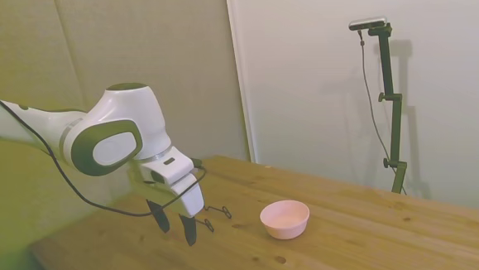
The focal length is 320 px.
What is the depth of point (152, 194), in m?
0.666
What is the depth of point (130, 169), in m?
0.685
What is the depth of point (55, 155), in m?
0.560
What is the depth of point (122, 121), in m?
0.538
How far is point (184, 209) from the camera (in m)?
0.608
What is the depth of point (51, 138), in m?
0.555
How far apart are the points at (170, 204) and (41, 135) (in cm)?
25.4
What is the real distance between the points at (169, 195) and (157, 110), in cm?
16.6
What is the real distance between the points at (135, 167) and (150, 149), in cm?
5.0
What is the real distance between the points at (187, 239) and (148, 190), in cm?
12.9
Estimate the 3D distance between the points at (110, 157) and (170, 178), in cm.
10.5
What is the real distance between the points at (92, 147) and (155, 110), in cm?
12.7
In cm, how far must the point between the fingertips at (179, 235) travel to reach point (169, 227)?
4.0
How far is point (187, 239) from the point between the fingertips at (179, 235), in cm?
5.2
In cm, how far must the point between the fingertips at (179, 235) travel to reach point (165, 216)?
5.3
